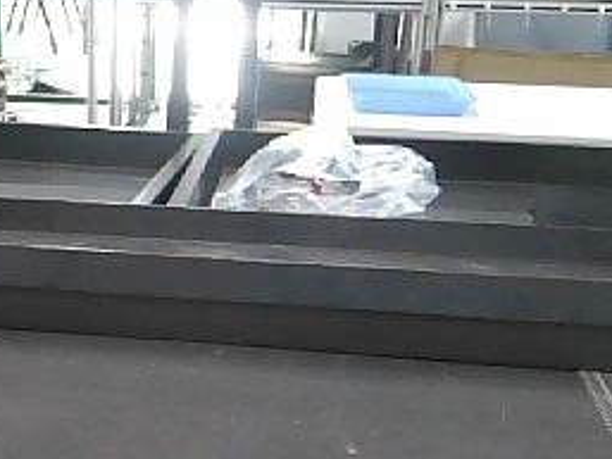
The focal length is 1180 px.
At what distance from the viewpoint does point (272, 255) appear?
1195 millimetres

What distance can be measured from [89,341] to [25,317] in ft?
0.210

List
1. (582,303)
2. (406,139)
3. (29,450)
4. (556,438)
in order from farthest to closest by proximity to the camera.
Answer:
(406,139) → (582,303) → (556,438) → (29,450)

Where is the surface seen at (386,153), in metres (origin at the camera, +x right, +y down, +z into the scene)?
(0.117, -0.112, 1.795)

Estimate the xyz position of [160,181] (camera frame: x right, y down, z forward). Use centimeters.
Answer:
(-20.2, -6.6, 162.8)

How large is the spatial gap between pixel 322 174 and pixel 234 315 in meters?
0.731

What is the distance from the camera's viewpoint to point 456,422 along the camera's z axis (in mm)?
879

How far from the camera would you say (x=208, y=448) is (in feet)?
2.665

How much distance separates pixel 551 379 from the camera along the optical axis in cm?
96.9

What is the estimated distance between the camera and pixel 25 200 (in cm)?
124.5

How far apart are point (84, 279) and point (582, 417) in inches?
16.09

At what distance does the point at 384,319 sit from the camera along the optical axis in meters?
0.989

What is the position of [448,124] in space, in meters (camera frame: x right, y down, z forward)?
(0.251, -0.187, 2.192)

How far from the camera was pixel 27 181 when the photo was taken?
178.2 cm

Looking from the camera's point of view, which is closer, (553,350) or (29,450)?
(29,450)

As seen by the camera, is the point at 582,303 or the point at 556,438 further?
the point at 582,303

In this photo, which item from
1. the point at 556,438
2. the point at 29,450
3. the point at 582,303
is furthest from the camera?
the point at 582,303

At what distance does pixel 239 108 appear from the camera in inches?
80.84

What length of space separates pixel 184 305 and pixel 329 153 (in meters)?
0.791

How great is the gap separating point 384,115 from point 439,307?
1310mm

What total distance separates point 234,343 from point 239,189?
0.755 m

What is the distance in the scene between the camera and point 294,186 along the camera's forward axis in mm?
1728
